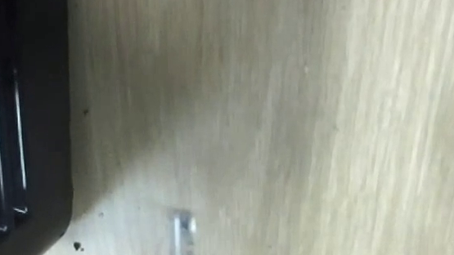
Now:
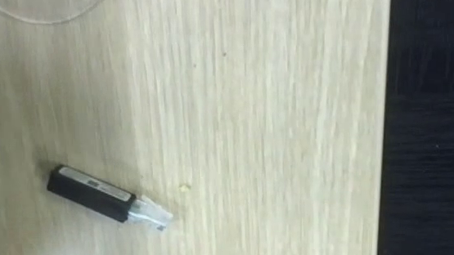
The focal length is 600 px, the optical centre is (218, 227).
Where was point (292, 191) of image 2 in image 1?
out of view
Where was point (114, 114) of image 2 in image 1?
out of view
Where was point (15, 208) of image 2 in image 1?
[176, 29]
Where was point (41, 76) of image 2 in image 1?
out of view
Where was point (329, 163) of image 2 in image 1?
out of view
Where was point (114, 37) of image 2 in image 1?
out of view
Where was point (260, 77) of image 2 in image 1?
out of view
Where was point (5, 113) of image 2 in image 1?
out of view
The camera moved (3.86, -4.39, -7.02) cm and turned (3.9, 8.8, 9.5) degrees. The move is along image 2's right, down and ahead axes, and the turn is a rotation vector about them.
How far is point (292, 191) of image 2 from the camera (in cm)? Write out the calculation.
Match in image 1: out of view, so can't triangulate
Estimated depth ≈ 27.8 cm
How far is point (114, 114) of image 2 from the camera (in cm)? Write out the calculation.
Match in image 1: out of view, so can't triangulate
Estimated depth ≈ 27.1 cm
